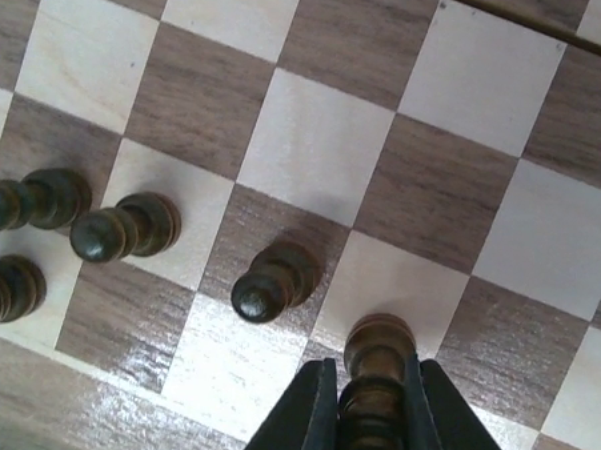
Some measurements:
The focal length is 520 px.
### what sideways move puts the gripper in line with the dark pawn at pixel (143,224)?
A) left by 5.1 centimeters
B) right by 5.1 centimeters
A

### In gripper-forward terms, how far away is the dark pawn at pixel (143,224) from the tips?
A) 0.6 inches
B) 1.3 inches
B

